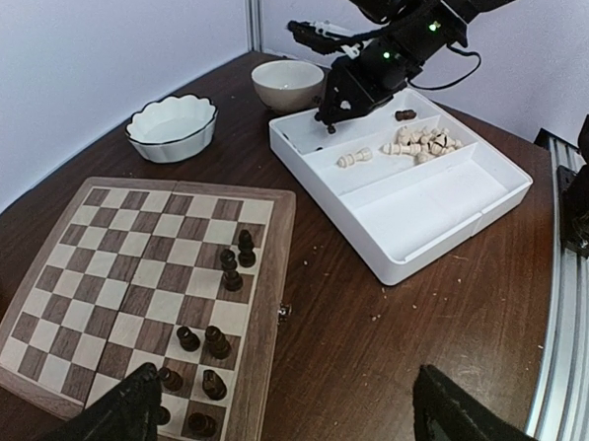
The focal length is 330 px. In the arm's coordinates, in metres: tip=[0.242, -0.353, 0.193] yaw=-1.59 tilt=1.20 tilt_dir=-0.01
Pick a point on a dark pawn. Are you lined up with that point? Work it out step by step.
Dark pawn: pixel (189, 341)
Where the gripper would land if it went straight down: (293, 440)
Offset right in the image ≈ -0.081 m
Offset up in the image ≈ 0.070 m
Image right, in the arm's axes = (cos(yaw), sin(yaw)) = (cos(-1.59), sin(-1.59)) = (-0.019, -1.000)
Image up, in the arm's axes = (-sin(yaw), cos(yaw)) = (1.000, -0.019)
Move = offset right * image right + offset up * image up = -0.081 * (-0.019, -1.000) + 0.070 * (1.000, -0.019) = (0.072, 0.080) m
Target = tip + move = (0.242, -0.353) + (0.072, 0.080) = (0.314, -0.273) m
Distance to move = sqrt(0.072^2 + 0.080^2) = 0.108 m
Lined up (within 0.02 m)? 0.108 >= 0.02, so no
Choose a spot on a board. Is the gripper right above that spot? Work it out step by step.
Board: pixel (125, 270)
Where the gripper would land if it went straight down: (293, 440)
Offset right in the image ≈ -0.164 m
Offset up in the image ≈ 0.143 m
Image right, in the arm's axes = (cos(yaw), sin(yaw)) = (cos(-1.59), sin(-1.59)) = (-0.019, -1.000)
Image up, in the arm's axes = (-sin(yaw), cos(yaw)) = (1.000, -0.019)
Move = offset right * image right + offset up * image up = -0.164 * (-0.019, -1.000) + 0.143 * (1.000, -0.019) = (0.146, 0.161) m
Target = tip + move = (0.242, -0.353) + (0.146, 0.161) = (0.388, -0.192) m
Distance to move = sqrt(0.146^2 + 0.161^2) = 0.217 m
Lined up (within 0.02 m)? 0.217 >= 0.02, so no
